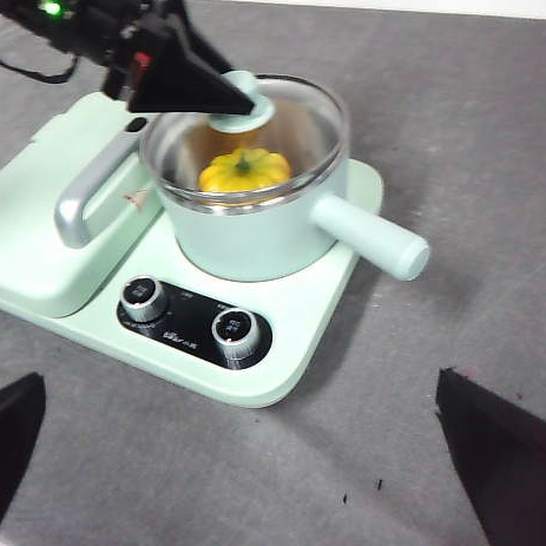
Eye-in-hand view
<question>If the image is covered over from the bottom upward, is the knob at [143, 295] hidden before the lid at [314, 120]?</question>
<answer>yes</answer>
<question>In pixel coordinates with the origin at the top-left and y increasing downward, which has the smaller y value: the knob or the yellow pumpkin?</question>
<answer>the yellow pumpkin</answer>
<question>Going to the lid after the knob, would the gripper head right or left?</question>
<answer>right</answer>
